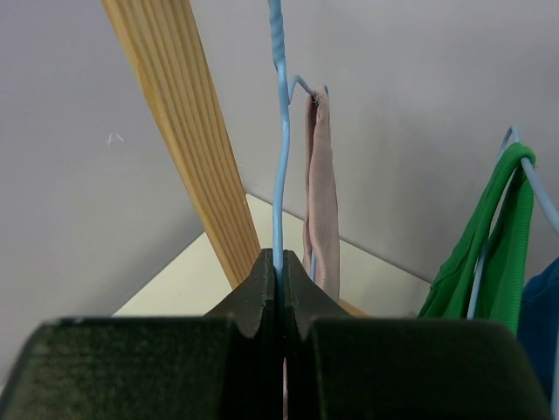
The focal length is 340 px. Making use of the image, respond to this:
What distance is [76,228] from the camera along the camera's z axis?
57.0cm

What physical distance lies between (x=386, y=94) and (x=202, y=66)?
0.925 feet

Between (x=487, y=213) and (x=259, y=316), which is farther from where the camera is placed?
(x=487, y=213)

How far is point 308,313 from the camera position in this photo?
81 millimetres

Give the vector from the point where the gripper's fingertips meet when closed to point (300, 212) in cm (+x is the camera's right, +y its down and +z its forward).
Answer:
(4.1, -2.3, 59.9)

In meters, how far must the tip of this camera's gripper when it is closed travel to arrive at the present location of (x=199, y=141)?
0.134

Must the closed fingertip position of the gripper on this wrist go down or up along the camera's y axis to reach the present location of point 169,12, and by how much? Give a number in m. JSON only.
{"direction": "up", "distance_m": 0.132}

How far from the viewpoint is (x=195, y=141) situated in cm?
24.3

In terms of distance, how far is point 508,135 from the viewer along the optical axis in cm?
36.4

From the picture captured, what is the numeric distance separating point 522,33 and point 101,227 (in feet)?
2.122

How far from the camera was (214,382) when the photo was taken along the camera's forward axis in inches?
1.24

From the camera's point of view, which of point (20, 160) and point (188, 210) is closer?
point (20, 160)

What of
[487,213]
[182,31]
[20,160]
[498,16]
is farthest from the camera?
[20,160]

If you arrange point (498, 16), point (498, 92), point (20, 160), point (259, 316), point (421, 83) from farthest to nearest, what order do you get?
point (20, 160), point (421, 83), point (498, 92), point (498, 16), point (259, 316)

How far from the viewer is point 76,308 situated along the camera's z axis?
633mm

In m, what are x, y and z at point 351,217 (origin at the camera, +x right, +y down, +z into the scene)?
(0.129, 0.007, 0.648)

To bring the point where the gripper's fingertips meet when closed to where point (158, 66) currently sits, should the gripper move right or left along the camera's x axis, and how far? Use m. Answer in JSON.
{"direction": "left", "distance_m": 0.071}

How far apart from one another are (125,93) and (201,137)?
0.383 metres

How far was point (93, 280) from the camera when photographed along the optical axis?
639 mm

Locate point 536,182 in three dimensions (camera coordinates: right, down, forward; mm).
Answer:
(143, -18, 191)

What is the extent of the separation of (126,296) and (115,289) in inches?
1.01

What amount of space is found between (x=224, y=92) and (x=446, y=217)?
1.446 feet

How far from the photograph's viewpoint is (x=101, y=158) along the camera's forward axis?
557mm

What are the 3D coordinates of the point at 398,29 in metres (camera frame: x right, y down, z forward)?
(0.125, -0.200, 0.367)

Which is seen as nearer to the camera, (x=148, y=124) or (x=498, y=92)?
(x=498, y=92)

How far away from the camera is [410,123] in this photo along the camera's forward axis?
0.436 meters

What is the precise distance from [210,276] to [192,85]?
1.704 ft
